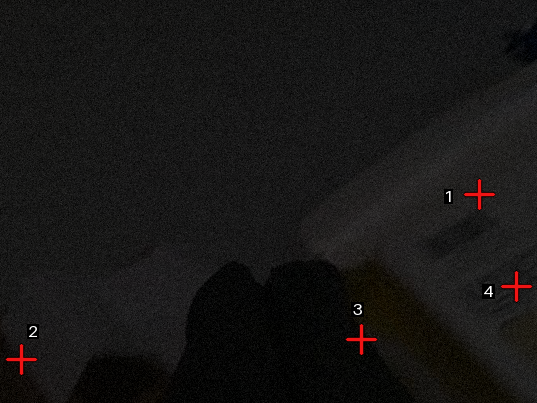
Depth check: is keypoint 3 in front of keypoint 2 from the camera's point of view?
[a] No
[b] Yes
b
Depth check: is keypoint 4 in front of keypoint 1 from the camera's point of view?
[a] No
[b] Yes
b
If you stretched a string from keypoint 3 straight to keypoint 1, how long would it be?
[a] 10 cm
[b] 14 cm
a
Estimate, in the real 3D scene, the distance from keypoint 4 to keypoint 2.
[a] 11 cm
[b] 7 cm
a
